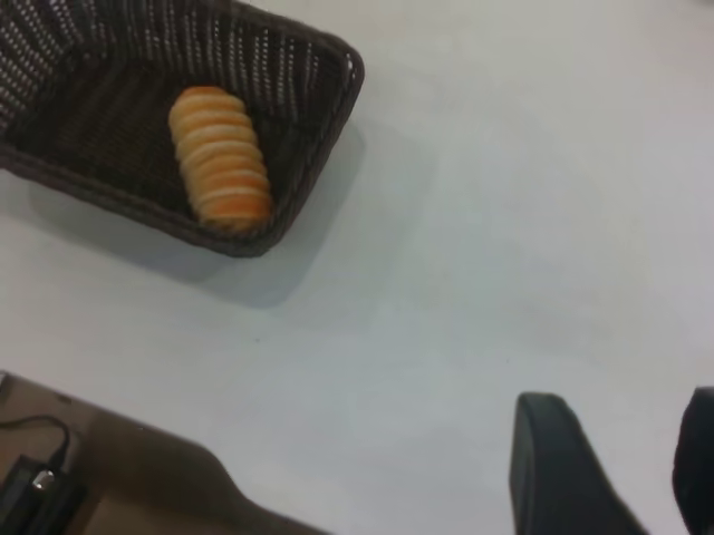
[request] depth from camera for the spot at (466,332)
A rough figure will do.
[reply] 21 inches.
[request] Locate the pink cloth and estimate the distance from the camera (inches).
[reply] I don't see a pink cloth.
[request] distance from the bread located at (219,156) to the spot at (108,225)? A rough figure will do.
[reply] 5 inches or so.
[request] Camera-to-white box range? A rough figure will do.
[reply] I can't see the white box here.
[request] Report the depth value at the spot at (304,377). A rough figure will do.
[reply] I'd estimate 20 inches.
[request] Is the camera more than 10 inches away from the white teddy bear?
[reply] The camera can't see the white teddy bear from here.
